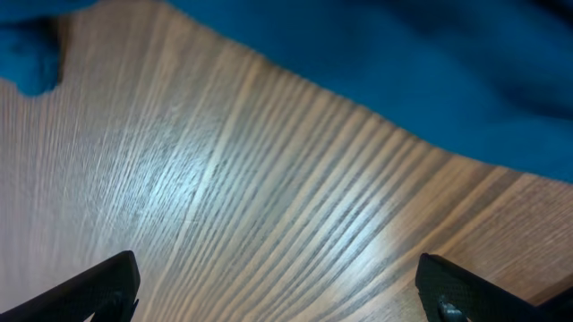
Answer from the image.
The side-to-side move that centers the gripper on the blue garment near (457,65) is 6.4cm to the right.
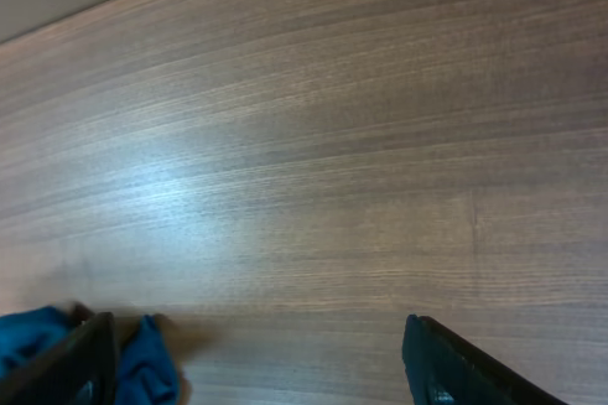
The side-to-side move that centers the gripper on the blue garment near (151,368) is 13.3cm to the left.
